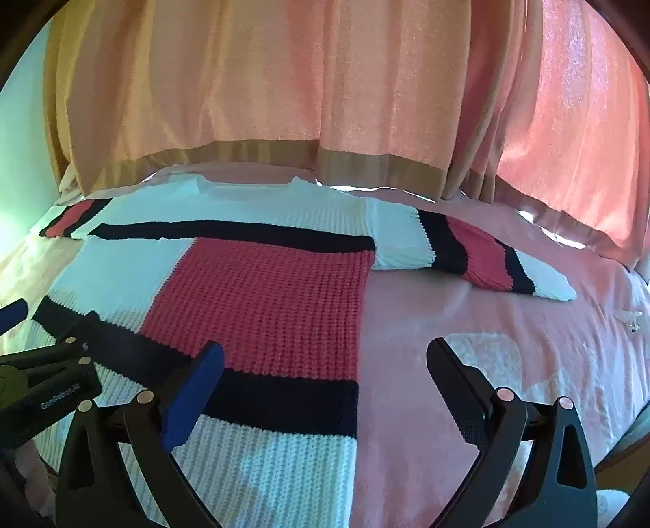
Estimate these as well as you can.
Measured from the camera, the point at (454, 243) is 33.1 cm away.
The point at (391, 397) is farther from the camera than the point at (173, 393) by 11.3 cm.
The point at (454, 243) and the point at (348, 336) are 22.3 cm apart.
Measured in 3D, the distance from the point at (316, 443) to the point at (453, 274) is 25.7 cm.
The camera depth at the point at (348, 336) is 22.1 cm.
Measured from the camera, the point at (453, 274) is 29.7 cm away.
